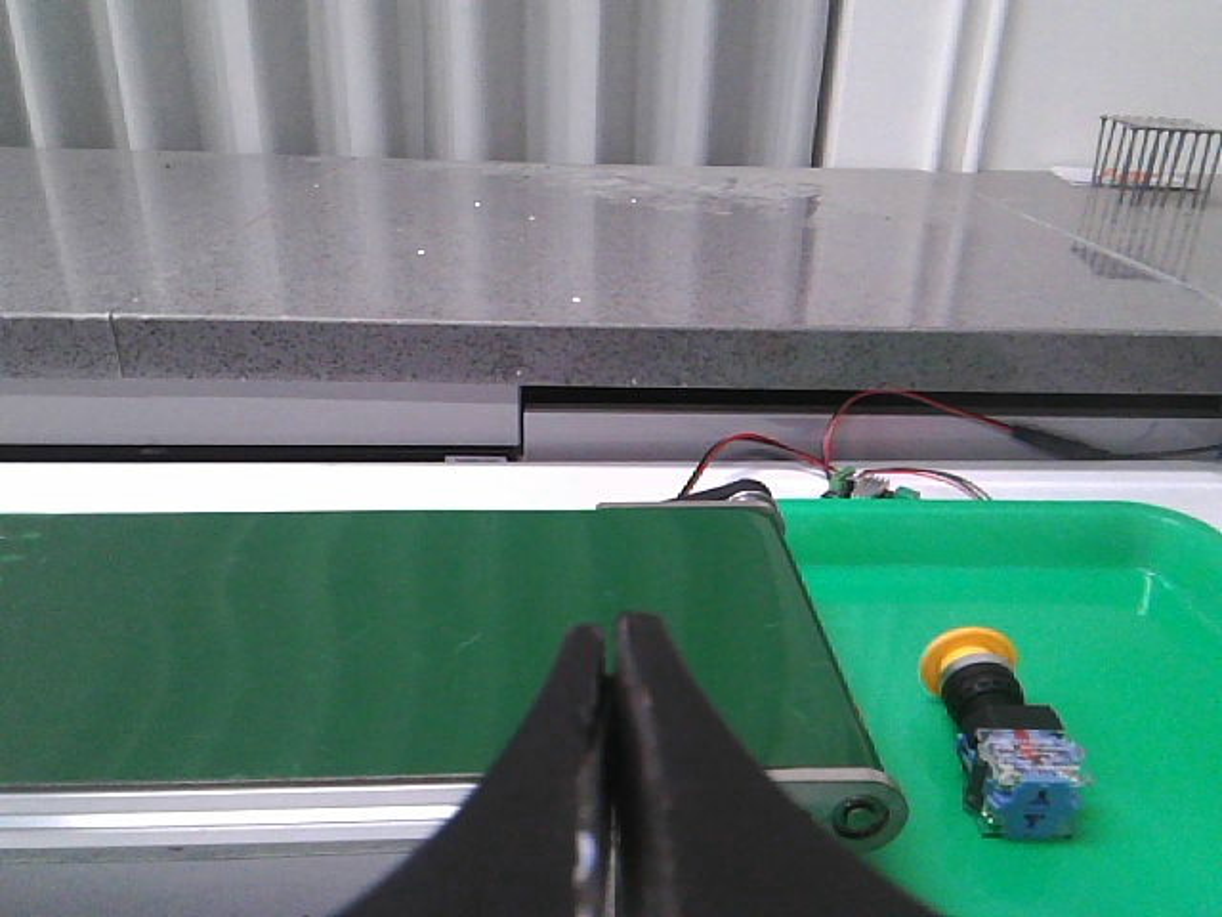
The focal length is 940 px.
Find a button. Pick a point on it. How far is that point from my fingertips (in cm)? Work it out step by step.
Where the fingertips would meet: at (629, 694), depth ≈ 11.7 cm
Button: at (1001, 725), depth ≈ 33.5 cm
Ahead = object depth − fingertip depth = 33.5 − 11.7 = 21.8 cm
Right of the fingertips ≈ 13.7 cm
Down from the fingertips ≈ 7.0 cm
Distance = √(ahead² + right² + down²) = √(21.8² + 13.7² + 7.0²) = 26.7 cm
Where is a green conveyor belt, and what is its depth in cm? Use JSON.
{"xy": [382, 631], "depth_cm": 31.9}
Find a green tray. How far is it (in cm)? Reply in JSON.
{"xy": [1146, 572], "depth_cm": 47.8}
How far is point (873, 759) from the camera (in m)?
0.270
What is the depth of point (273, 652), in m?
0.308
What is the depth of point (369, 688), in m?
0.293
